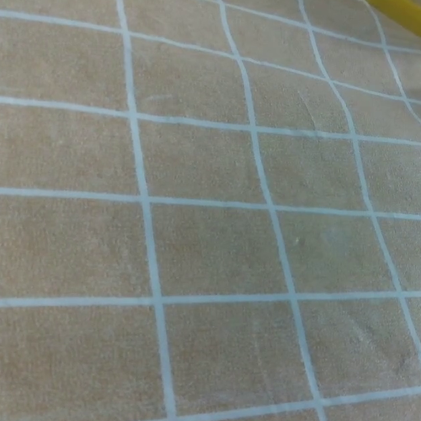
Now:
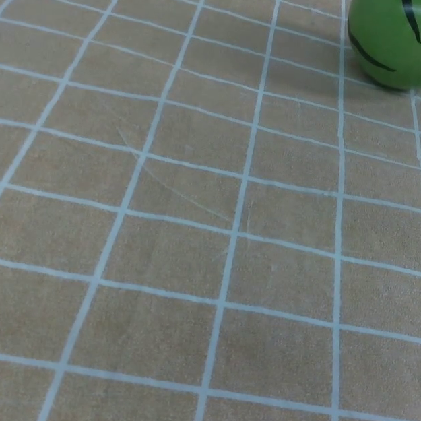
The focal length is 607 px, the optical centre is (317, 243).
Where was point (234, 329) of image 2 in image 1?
out of view
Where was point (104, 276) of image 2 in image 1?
out of view
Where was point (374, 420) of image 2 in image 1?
[43, 305]
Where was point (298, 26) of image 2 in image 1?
out of view
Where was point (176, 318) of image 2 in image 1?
out of view
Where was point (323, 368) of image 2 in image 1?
out of view
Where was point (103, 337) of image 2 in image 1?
out of view
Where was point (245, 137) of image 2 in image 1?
out of view
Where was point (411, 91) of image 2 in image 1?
out of view
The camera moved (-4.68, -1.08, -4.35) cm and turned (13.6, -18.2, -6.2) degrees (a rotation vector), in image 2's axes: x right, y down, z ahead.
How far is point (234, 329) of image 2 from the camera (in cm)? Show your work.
In image 1: out of view, so can't triangulate
Depth ≈ 24.0 cm
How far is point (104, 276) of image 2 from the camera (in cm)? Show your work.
In image 1: out of view, so can't triangulate
Depth ≈ 24.1 cm
